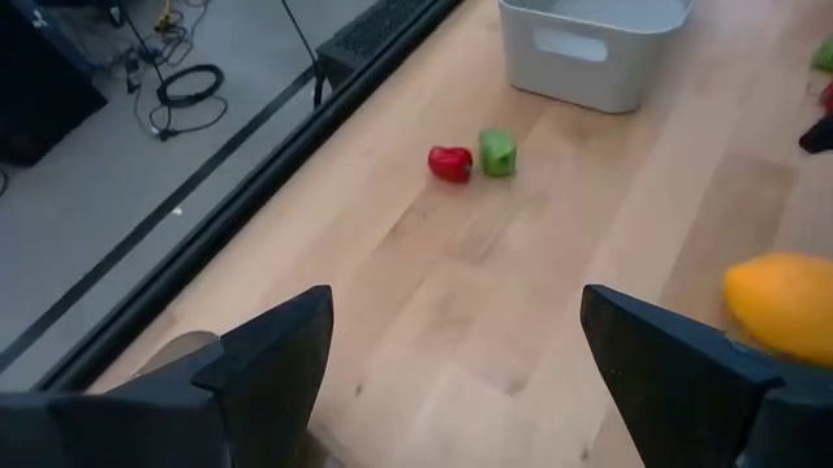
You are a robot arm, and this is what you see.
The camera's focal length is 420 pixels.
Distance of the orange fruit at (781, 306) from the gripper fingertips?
About 20.9cm.
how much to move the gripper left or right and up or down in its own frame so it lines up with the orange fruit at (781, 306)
Right 17.8cm; down 5.2cm.
